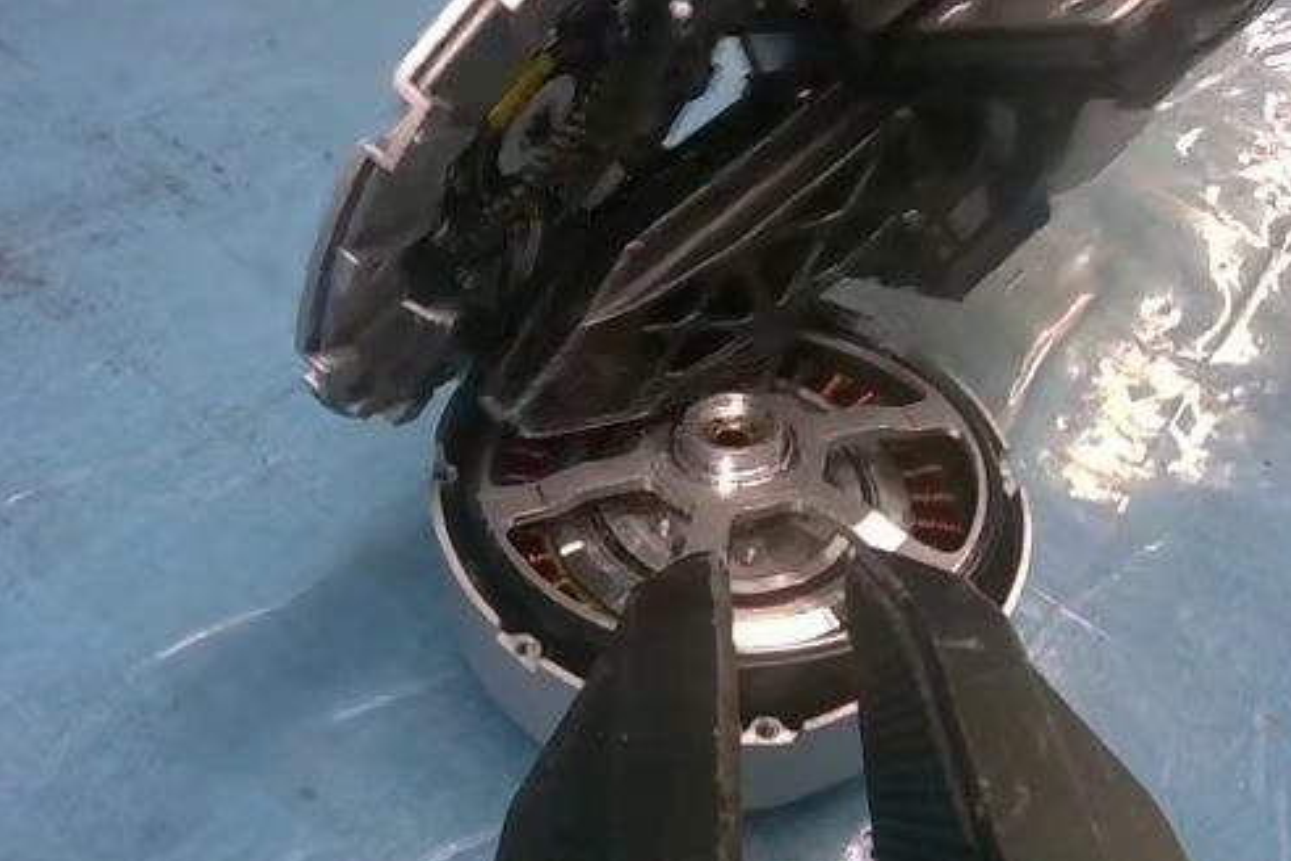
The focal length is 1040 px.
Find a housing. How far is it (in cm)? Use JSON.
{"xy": [518, 681], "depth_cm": 13.8}
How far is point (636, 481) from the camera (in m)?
0.145
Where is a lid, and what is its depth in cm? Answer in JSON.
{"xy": [486, 143], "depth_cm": 11.2}
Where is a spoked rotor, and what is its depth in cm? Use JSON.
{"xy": [733, 497], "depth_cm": 14.1}
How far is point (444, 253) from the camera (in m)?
0.120
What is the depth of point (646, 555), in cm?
14.0
